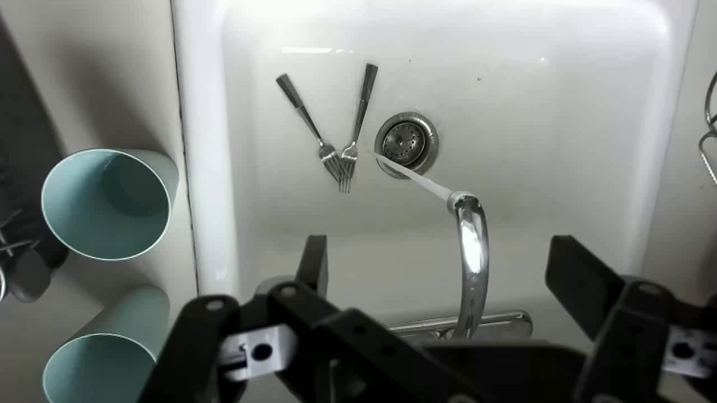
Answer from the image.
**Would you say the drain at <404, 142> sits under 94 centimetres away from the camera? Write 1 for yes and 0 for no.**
1

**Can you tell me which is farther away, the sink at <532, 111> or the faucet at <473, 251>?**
The farther one is the sink.

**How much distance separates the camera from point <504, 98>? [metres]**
0.71 metres.

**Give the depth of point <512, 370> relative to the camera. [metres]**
Point <512, 370> sits about 0.09 metres away.

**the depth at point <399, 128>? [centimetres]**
Roughly 70 centimetres from the viewpoint.

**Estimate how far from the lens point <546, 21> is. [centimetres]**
Close to 66 centimetres.

